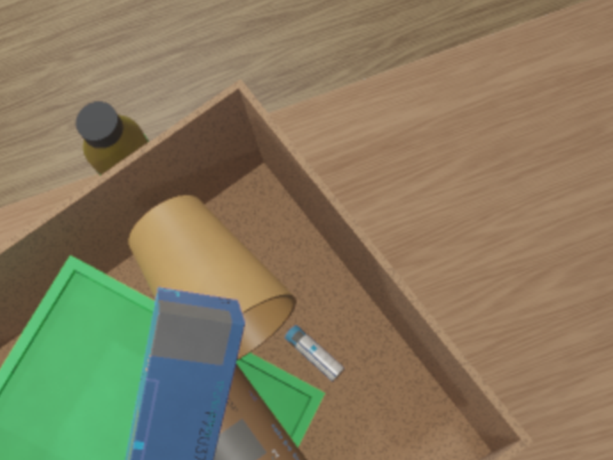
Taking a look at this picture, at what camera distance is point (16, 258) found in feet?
1.653

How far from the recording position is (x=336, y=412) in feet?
1.791

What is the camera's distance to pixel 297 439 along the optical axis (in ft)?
1.596

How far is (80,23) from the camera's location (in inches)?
68.74

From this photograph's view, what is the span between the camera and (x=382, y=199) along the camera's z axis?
1.984ft

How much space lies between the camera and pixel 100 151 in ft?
1.757

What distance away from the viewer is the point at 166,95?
65.41 inches
